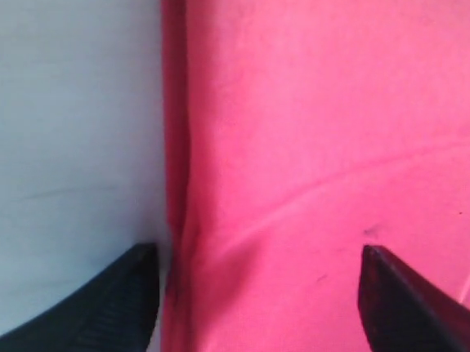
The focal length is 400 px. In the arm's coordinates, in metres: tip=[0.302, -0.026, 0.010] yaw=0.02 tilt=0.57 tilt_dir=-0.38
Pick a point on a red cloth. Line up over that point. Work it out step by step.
Red cloth: pixel (340, 135)
Spot straight below the gripper: (228, 229)
Error right in the picture ≈ 0.047 m
Error up in the picture ≈ 0.021 m
Picture right, in the arm's axes = (cos(yaw), sin(yaw)) = (cos(0.02), sin(0.02)) = (1.000, 0.020)
Picture up, in the arm's axes = (-sin(yaw), cos(yaw)) = (-0.020, 1.000)
Move = error right · picture right + error up · picture up = 0.047 · (1.000, 0.020) + 0.021 · (-0.020, 1.000) = (0.047, 0.022) m
New position = tip + move = (0.302, -0.026) + (0.047, 0.022) = (0.349, -0.004) m
Length of the move = √(0.047² + 0.022²) = 0.052 m
Lined up already (within 0.02 m)? 0.052 ≥ 0.02, so no
